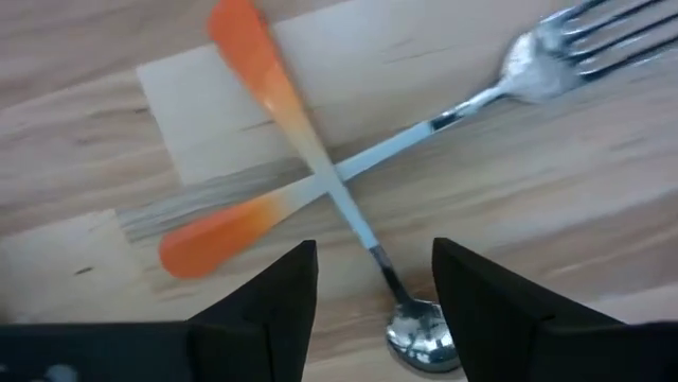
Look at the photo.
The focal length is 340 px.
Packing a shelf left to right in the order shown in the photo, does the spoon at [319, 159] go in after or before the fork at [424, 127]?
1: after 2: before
2: before
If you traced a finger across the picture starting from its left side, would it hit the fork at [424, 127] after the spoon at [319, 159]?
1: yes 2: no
1: yes
